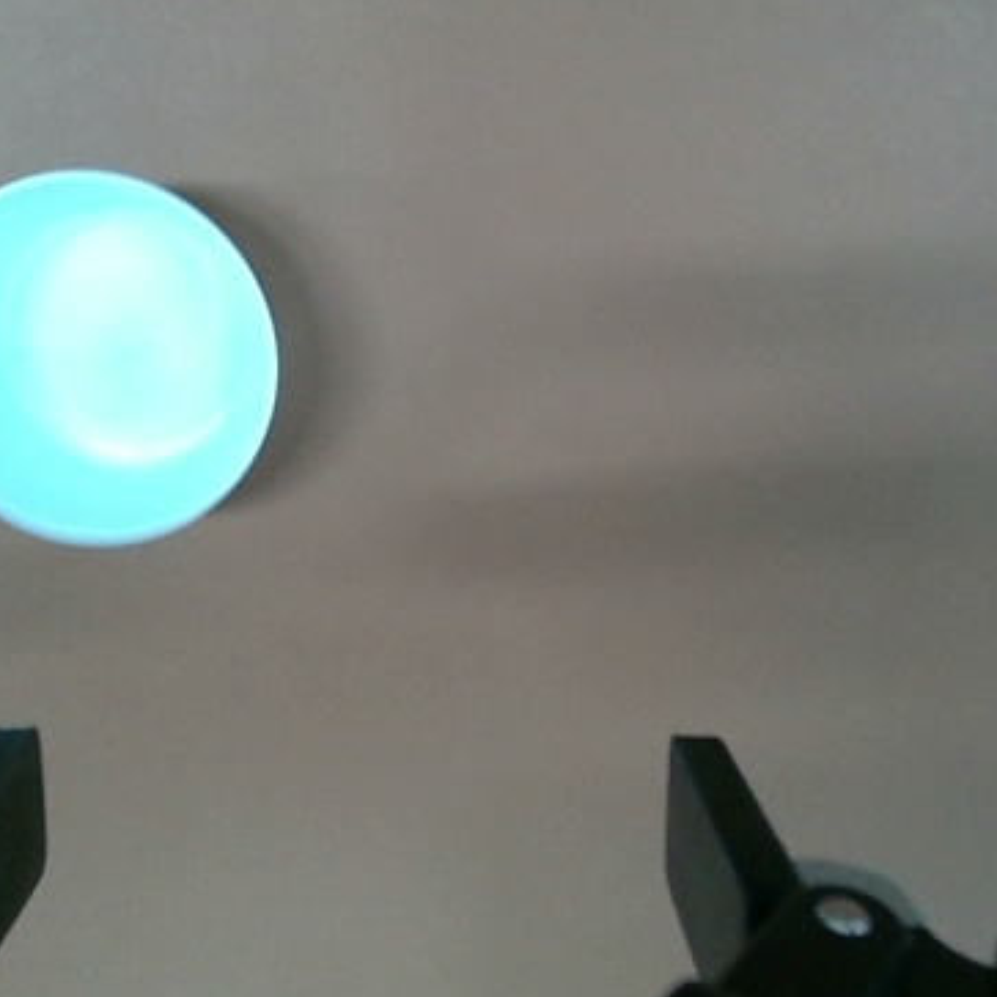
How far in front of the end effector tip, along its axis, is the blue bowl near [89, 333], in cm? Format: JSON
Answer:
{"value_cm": 21.9}
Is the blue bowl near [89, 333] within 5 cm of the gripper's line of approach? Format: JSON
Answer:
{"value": false}
